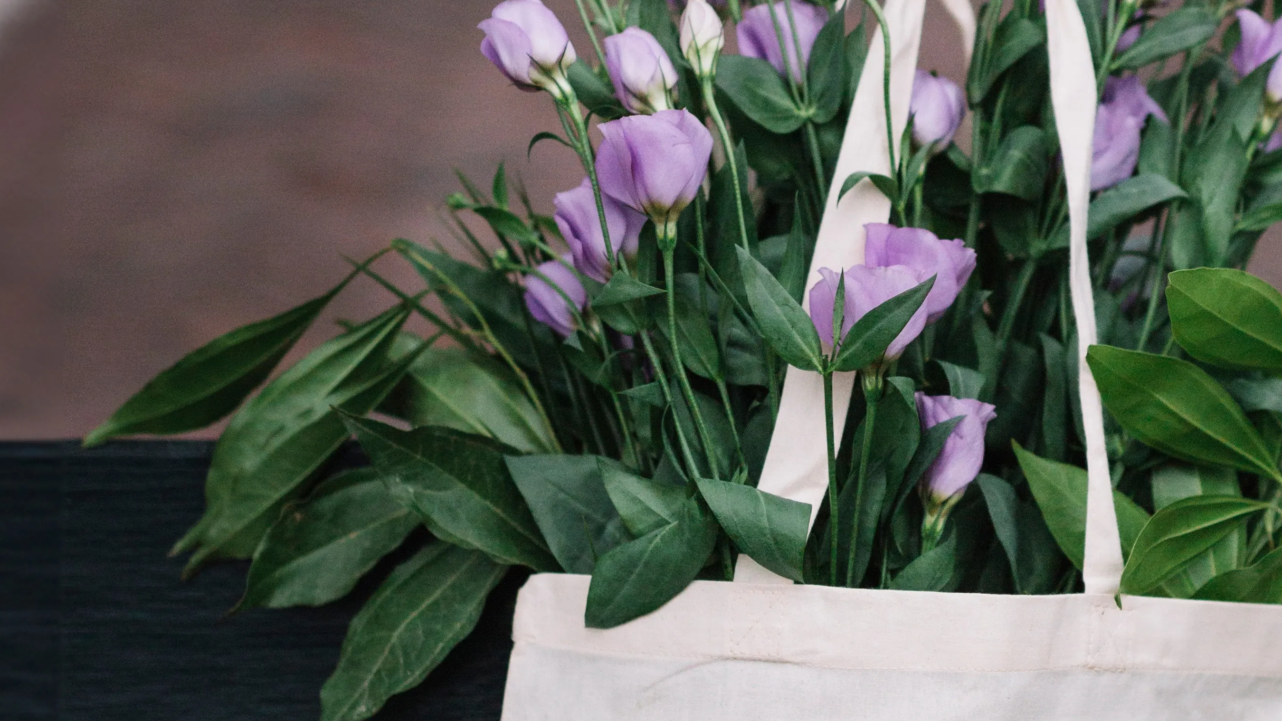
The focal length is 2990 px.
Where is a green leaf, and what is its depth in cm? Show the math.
Pixel: (292, 435)
Edges: (188, 570), (404, 306)
Apparent size = sqrt((404 - 188)^2 + (570 - 306)^2) = 341 px
Physical size ≈ 14.0 cm
Depth = focal length * physical size / apparent size = 2990 * 14.0 / 341 = 122.8 cm
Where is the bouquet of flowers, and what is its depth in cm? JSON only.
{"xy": [940, 304], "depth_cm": 112.0}
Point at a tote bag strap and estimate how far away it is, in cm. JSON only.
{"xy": [867, 210], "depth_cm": 115.2}
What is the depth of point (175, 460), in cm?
126.4
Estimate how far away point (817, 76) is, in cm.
116.8
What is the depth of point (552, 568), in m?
1.186
